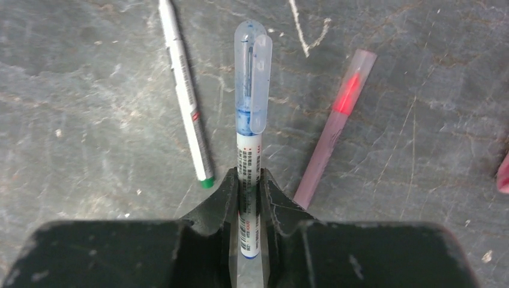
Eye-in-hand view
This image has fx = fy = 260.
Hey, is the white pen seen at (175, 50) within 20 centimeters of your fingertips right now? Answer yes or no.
Yes
